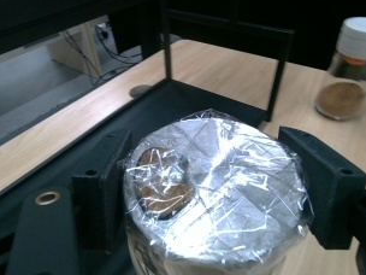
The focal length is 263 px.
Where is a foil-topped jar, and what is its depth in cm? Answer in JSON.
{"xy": [215, 187], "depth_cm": 7.6}
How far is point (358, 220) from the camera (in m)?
0.07
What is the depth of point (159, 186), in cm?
7.4
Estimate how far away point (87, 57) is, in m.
1.78
